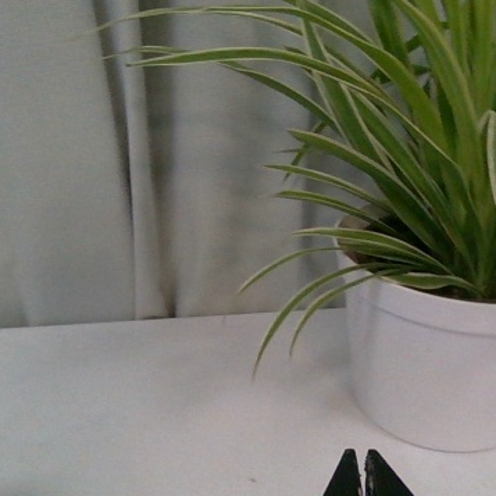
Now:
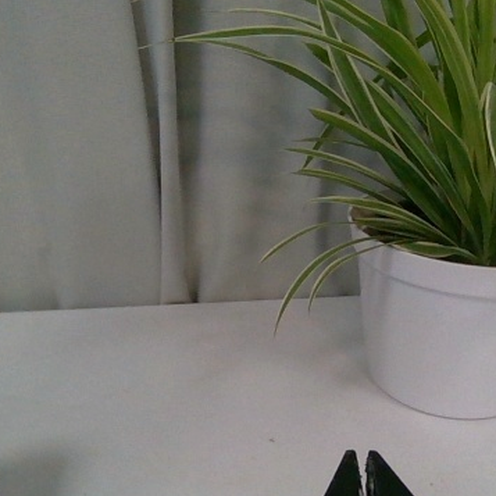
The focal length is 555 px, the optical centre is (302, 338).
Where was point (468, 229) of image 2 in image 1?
[462, 252]
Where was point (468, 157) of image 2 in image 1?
[464, 182]
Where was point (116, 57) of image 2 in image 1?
[77, 61]
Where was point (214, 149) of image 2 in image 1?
[189, 158]
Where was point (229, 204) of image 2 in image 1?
[207, 216]
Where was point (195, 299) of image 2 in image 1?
[172, 313]
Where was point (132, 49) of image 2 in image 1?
[95, 52]
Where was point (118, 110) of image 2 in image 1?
[83, 118]
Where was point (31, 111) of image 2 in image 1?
out of view
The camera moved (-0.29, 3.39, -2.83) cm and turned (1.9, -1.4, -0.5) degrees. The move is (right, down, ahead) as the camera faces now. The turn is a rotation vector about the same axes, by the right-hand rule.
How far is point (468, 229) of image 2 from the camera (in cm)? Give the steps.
Match in image 1: (462, 252)
Lens distortion: small
Without the rotation = (462, 252) rotated by (-1.9, 1.4, 0.5) degrees = (477, 272)
Shift in y = 272 − 229 = 43 px
Pixels from centre = 272 − 338 = -66 px
Depth = (focal length × move down − pixels from centre × move ahead) ÷ shift = (555 × 3.39 − (-66) × (-2.83)) ÷ 43 = (1881.45 − 186.78) ÷ 43 = 1694.67 ÷ 43 = 39.4 cm
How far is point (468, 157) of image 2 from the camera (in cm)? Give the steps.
Match in image 1: (464, 182)
Lens distortion: small
Without the rotation = (464, 182) rotated by (-1.9, 1.4, 0.5) degrees = (479, 202)
Shift in y = 202 − 157 = 45 px
Pixels from centre = 202 − 338 = -136 px
Depth = (focal length × move down − pixels from centre × move ahead) ÷ shift = (555 × 3.39 − (-136) × (-2.83)) ÷ 45 = (1881.45 − 384.88) ÷ 45 = 1496.57 ÷ 45 = 33.3 cm
